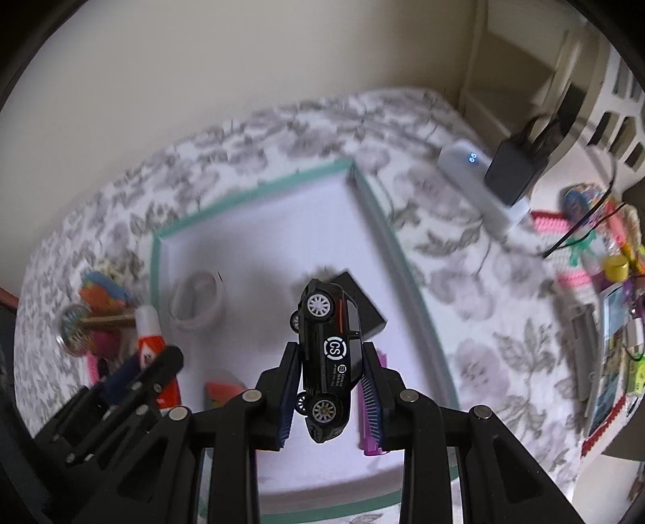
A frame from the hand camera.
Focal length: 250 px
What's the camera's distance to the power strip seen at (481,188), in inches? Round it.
About 8in.
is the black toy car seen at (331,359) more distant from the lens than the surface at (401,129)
nope
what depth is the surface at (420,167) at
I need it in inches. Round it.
The depth is 10in.
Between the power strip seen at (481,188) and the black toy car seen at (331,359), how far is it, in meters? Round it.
0.23m or so.
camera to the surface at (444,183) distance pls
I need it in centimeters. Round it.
24cm.
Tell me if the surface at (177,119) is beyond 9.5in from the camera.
yep
